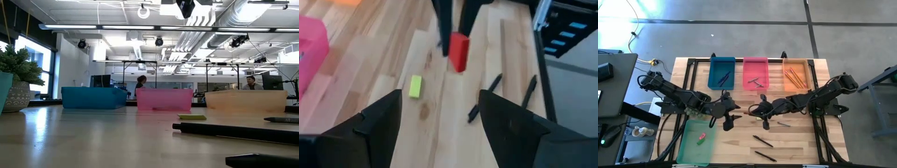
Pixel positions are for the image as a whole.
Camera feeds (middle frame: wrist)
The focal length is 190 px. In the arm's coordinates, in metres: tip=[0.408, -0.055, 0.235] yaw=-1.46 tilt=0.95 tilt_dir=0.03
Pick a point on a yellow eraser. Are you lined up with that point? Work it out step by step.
Yellow eraser: pixel (415, 86)
Spot straight below the gripper: (416, 159)
Offset right in the image ≈ -0.008 m
Offset up in the image ≈ 0.136 m
Image right, in the arm's axes = (cos(yaw), sin(yaw)) = (cos(-1.46), sin(-1.46)) = (0.111, -0.994)
Image up, in the arm's axes = (-sin(yaw), cos(yaw)) = (0.994, 0.111)
Move = offset right · image right + offset up · image up = -0.008 · (0.111, -0.994) + 0.136 · (0.994, 0.111) = (0.134, 0.023) m
Target = tip + move = (0.408, -0.055) + (0.134, 0.023) = (0.542, -0.032) m
Distance to move = √(0.134² + 0.023²) = 0.136 m
Lined up (within 0.02 m)? 0.136 ≥ 0.02, so no
